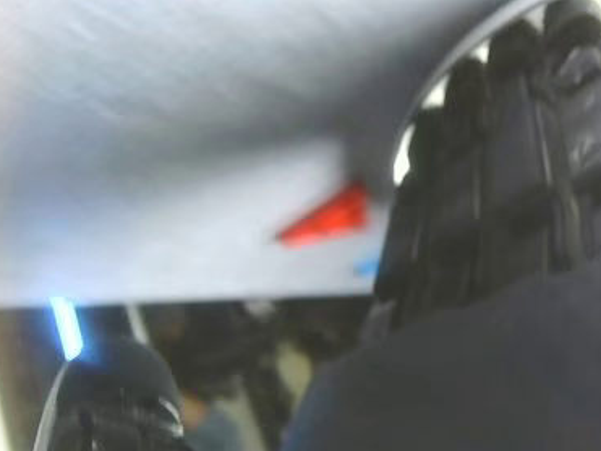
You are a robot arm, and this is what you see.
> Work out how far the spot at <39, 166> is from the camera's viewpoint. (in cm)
Roughly 16.2 cm
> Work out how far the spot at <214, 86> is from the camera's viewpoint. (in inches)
Roughly 6.1 in
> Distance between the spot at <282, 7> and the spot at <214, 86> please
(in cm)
Roughly 3.2 cm
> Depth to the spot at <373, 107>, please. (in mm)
Roughly 194 mm
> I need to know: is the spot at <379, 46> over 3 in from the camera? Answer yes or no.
Yes
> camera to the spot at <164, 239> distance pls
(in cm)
Roughly 23.3 cm
